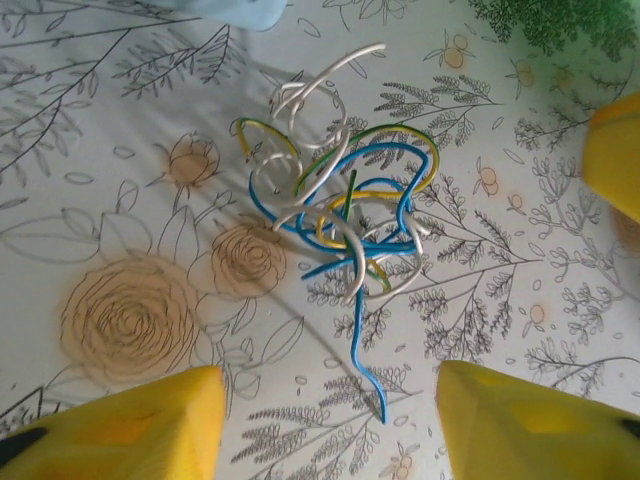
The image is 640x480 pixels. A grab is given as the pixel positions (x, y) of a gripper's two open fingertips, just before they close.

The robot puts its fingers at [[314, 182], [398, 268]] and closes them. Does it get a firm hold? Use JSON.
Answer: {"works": false, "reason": "slips"}

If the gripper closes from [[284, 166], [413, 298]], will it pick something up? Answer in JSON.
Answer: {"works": true}

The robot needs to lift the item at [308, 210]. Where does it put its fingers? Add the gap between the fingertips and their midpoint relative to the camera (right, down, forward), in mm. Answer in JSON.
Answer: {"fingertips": [[311, 310], [396, 110]], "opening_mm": 88, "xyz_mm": [13, -15, 146]}

